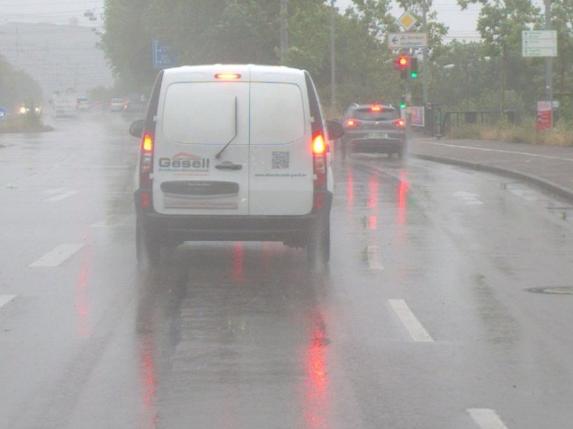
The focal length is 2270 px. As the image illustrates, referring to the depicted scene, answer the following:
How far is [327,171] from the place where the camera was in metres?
19.4

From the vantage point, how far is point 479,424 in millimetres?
10728

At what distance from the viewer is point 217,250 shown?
19315 mm

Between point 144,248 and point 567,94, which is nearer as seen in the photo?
point 144,248

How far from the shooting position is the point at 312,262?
19.5 meters

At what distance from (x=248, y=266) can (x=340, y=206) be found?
36.9 inches

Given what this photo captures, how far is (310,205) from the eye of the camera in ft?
63.5

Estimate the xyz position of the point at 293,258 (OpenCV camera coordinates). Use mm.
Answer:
(64, 375, 19447)

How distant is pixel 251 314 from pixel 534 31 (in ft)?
168

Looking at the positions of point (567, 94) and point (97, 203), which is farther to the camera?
point (567, 94)

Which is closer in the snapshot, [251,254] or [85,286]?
[85,286]

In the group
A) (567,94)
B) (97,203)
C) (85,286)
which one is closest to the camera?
(85,286)

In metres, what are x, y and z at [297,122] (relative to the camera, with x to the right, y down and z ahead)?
(0.09, -0.77, 19.35)

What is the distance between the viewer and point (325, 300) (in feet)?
64.2

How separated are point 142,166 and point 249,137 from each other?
938 millimetres

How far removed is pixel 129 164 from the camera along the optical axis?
1916cm

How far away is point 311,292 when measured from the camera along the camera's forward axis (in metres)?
19.5

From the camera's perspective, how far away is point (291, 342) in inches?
763

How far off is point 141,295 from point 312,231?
1545 mm

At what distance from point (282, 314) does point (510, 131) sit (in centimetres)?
5690

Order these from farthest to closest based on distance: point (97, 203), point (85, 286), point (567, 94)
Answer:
point (567, 94) → point (97, 203) → point (85, 286)

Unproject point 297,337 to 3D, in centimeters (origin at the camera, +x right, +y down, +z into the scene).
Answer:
(9, 104, 1935)

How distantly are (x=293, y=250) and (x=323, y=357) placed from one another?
937mm
